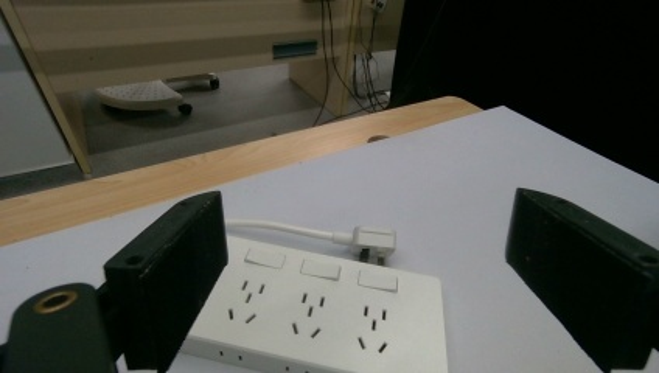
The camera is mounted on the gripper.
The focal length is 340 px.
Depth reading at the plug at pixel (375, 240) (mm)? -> 275
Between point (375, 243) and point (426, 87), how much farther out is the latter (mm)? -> 1222
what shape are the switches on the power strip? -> they're rectangular.
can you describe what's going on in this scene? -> a white power strip is lying on a pale tabletop between two dark gripper fingers, with its cord and plug resting behind it. in the background there's a wooden desk, some dangling cables and part of a wheeled base on a grey floor.
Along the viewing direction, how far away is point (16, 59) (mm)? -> 1023
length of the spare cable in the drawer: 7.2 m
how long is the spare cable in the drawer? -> 7.2 m
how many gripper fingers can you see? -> two
